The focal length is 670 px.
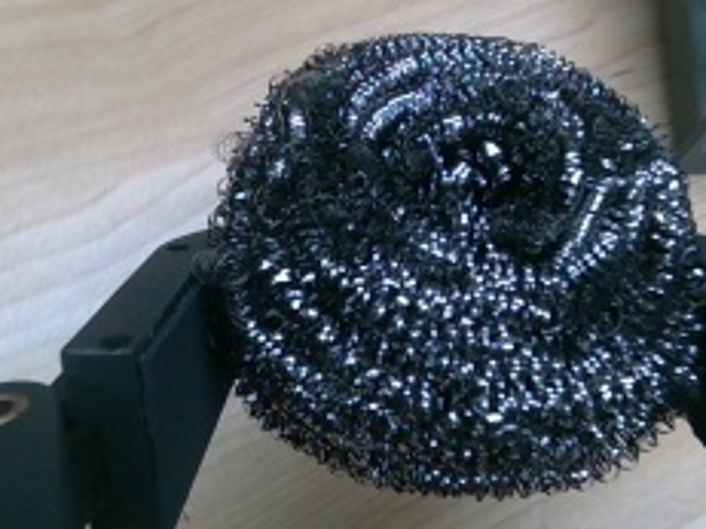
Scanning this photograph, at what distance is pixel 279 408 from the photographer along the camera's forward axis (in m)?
0.076

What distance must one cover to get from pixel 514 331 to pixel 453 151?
2.2 centimetres

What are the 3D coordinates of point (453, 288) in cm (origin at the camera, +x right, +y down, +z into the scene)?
(1.1, 0.3, 7.3)

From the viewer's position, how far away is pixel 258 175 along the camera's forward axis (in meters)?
0.078

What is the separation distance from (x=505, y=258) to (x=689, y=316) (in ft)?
0.081

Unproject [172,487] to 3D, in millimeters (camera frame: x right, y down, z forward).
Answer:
(-20, 25, 76)

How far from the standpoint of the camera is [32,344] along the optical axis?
6.61 inches

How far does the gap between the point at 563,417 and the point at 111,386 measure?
0.048m

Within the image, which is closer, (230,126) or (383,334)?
(383,334)

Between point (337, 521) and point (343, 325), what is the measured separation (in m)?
0.098

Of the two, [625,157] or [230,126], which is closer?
[625,157]

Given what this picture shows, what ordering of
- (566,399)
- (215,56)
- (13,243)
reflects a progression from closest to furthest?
(566,399)
(13,243)
(215,56)

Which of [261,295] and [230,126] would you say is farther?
[230,126]

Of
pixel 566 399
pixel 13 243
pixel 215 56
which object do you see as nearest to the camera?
pixel 566 399

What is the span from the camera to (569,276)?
74 mm

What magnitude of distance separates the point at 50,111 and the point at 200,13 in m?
0.054

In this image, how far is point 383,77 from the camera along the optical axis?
81mm

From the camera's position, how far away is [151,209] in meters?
0.182

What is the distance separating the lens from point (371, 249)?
7.5 centimetres

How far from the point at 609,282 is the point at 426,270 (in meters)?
0.021

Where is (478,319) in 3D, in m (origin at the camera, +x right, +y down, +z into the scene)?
(0.014, 0.006, 0.072)

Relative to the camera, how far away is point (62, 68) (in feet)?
0.645

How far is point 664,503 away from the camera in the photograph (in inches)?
6.30
